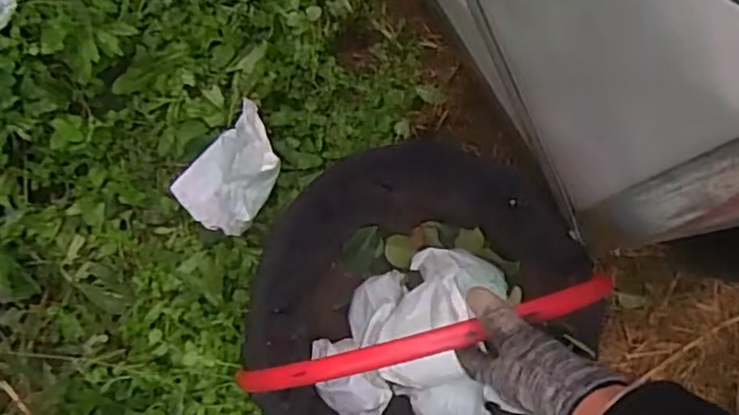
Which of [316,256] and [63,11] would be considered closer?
[316,256]

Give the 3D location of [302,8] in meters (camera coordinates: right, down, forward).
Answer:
(-0.098, -0.290, 0.983)

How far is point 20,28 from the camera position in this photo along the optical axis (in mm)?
919

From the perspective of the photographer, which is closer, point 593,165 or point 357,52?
point 593,165

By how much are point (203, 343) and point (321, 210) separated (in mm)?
252

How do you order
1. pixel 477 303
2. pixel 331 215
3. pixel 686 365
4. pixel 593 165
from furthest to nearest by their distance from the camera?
pixel 686 365 > pixel 331 215 > pixel 593 165 > pixel 477 303

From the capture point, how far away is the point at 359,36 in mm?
986

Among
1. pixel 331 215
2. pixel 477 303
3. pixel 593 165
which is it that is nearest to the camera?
pixel 477 303

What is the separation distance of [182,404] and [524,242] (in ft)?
1.631

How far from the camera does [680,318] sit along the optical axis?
35.55 inches

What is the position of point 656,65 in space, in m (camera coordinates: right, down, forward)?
(0.180, -0.089, 0.423)

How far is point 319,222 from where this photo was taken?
0.764 m

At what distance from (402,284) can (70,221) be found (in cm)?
48.7

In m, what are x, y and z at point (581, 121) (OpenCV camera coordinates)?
(0.187, -0.076, 0.595)

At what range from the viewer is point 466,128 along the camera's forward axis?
3.088ft

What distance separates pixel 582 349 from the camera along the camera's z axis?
47.2cm

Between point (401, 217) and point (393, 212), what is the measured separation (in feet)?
0.056

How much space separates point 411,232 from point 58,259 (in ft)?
1.683

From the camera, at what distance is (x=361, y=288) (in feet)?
2.826

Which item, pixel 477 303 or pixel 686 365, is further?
pixel 686 365

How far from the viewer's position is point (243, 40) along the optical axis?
0.980 metres

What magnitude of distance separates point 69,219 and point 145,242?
4.41 inches

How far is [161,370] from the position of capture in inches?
35.69
